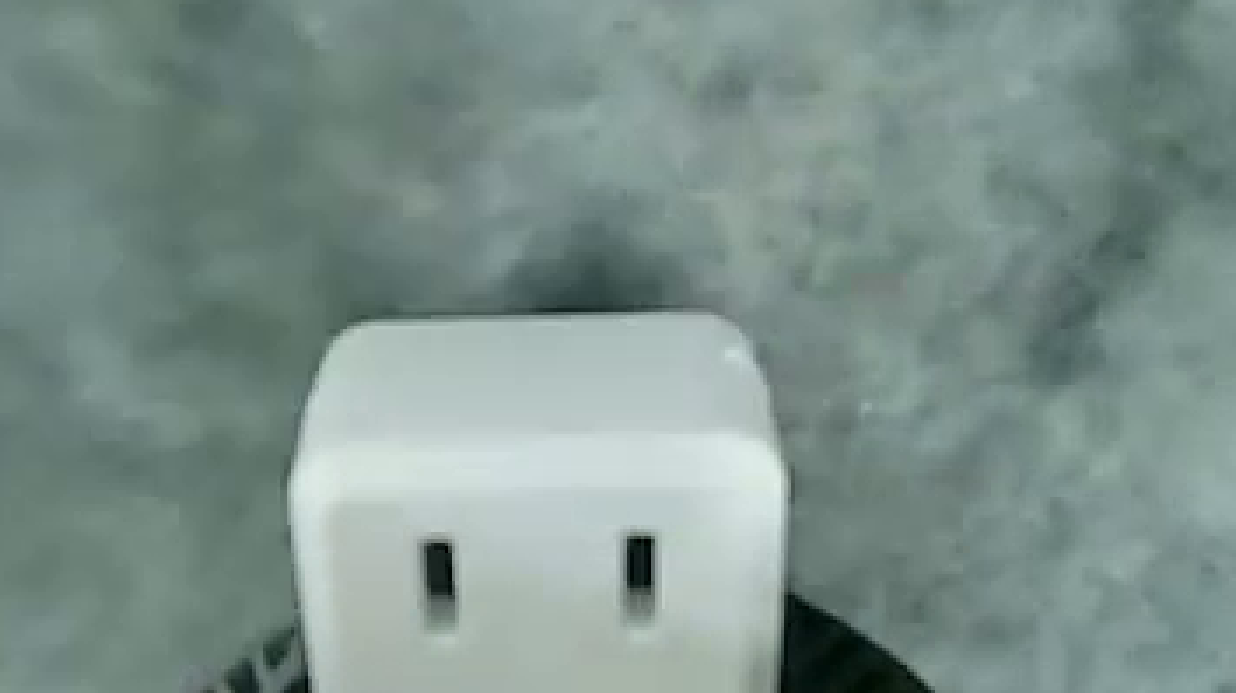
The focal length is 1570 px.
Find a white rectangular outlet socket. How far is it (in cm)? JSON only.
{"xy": [537, 498], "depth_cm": 9.7}
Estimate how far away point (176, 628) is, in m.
0.136
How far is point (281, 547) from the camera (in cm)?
13.3
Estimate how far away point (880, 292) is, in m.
0.123
